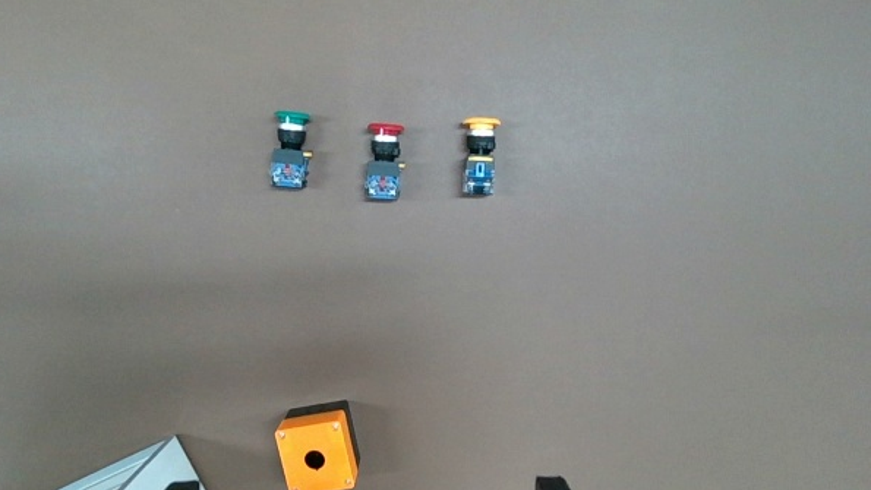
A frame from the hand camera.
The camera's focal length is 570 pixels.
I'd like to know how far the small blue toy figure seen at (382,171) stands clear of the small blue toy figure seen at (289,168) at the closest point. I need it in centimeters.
5.7
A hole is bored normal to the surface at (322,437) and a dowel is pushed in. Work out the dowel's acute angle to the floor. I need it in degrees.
86
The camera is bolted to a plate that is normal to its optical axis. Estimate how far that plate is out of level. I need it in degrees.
6
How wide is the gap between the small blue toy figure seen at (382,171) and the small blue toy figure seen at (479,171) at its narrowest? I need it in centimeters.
6.1
